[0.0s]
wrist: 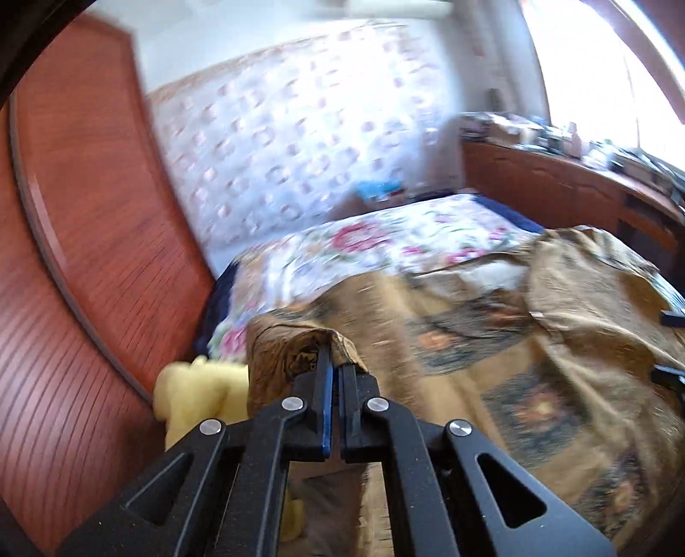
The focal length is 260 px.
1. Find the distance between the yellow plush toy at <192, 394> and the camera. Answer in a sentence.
The range from the camera to the yellow plush toy at <192, 394> is 36.3 centimetres.
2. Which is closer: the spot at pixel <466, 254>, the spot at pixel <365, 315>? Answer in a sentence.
Checking the spot at pixel <466, 254> against the spot at pixel <365, 315>, the one with less depth is the spot at pixel <365, 315>.
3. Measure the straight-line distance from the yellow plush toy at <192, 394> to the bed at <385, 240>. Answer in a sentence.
The 3D distance between the yellow plush toy at <192, 394> and the bed at <385, 240> comes to 97.4 centimetres.
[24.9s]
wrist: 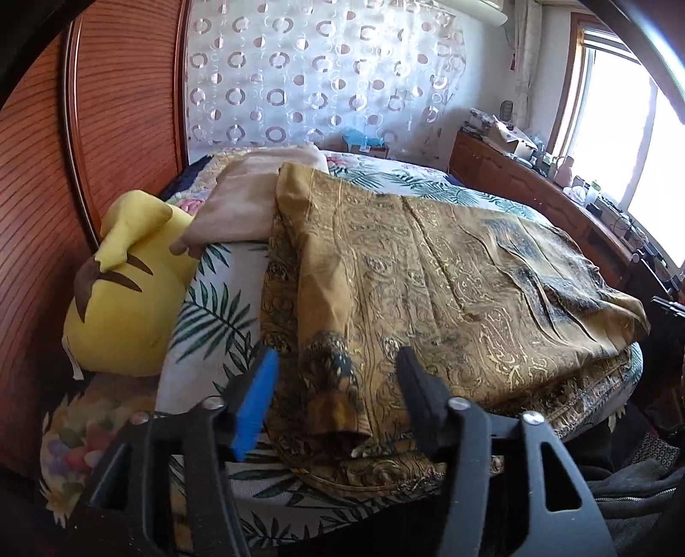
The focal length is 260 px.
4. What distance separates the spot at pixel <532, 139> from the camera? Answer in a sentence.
The camera is separated from the spot at pixel <532, 139> by 138.0 centimetres.
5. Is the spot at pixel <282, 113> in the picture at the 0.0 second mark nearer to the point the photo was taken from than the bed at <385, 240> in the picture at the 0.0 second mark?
nope
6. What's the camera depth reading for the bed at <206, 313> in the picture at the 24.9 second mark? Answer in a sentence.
Seen from the camera, the bed at <206, 313> in the picture at the 24.9 second mark lies at a depth of 18.2 centimetres.
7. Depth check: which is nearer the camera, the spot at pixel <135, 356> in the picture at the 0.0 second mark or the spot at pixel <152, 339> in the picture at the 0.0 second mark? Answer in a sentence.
Between the spot at pixel <152, 339> in the picture at the 0.0 second mark and the spot at pixel <135, 356> in the picture at the 0.0 second mark, the nearer to the camera turns out to be the spot at pixel <135, 356> in the picture at the 0.0 second mark.
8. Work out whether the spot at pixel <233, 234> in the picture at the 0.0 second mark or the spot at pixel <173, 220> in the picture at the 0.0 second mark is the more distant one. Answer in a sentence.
In terms of distance to the camera, between the spot at pixel <233, 234> in the picture at the 0.0 second mark and the spot at pixel <173, 220> in the picture at the 0.0 second mark the larger belongs to the spot at pixel <233, 234> in the picture at the 0.0 second mark.
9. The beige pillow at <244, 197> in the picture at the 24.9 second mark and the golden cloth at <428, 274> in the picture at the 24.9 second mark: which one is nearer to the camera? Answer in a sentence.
Of the beige pillow at <244, 197> in the picture at the 24.9 second mark and the golden cloth at <428, 274> in the picture at the 24.9 second mark, nearest the camera position is the golden cloth.
